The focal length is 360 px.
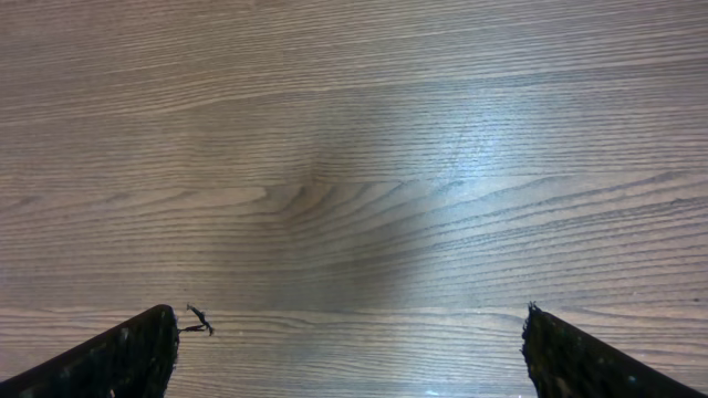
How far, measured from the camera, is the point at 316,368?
35.3cm

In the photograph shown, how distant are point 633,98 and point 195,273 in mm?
440

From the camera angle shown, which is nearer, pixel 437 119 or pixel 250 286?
pixel 437 119

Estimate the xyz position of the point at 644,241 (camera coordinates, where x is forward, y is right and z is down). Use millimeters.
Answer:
(314, 255, 37)

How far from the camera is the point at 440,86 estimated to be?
32.8cm

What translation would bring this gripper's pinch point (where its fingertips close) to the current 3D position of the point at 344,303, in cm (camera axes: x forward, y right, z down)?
(25.2, -0.9, 6.7)

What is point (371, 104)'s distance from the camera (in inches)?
13.23

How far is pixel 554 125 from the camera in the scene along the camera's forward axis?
12.53 inches

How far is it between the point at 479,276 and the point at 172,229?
306 millimetres

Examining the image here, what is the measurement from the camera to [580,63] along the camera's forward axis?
0.31 m

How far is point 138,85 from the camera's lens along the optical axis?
0.36 m

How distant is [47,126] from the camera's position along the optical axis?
37.7 centimetres

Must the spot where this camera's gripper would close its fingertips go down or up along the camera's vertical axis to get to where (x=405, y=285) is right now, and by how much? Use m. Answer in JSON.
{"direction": "down", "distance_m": 0.048}

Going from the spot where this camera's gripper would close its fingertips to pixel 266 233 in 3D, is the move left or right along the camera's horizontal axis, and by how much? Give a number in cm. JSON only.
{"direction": "left", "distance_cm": 8.6}

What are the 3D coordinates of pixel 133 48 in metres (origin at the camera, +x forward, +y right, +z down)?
(0.361, -0.225, -0.154)

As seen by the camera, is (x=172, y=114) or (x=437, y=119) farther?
(x=172, y=114)

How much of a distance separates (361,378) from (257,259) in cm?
15.5

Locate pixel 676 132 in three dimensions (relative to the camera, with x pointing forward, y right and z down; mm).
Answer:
(307, 277, -58)

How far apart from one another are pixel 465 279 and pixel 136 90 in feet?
1.23

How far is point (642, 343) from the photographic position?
318 millimetres

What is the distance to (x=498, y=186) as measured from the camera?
326 millimetres

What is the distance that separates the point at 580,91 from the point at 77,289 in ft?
1.76

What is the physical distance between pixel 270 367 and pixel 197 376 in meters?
0.08

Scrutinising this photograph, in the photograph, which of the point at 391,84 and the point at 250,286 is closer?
the point at 391,84

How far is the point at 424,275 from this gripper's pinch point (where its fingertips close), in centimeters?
25.4
